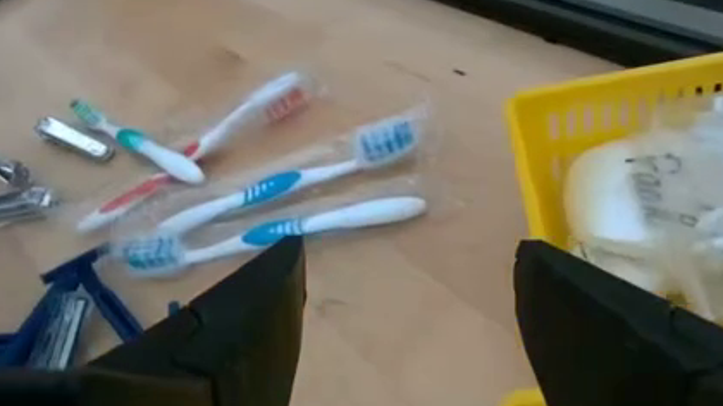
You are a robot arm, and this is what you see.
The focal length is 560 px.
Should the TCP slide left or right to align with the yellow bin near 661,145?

right

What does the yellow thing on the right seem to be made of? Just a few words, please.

Plastic

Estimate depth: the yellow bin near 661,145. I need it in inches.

8.2 in

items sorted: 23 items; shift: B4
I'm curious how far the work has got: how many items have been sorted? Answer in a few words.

23 items

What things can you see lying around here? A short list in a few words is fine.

Toothbrushes, razors, nail clippers, a yellow basket

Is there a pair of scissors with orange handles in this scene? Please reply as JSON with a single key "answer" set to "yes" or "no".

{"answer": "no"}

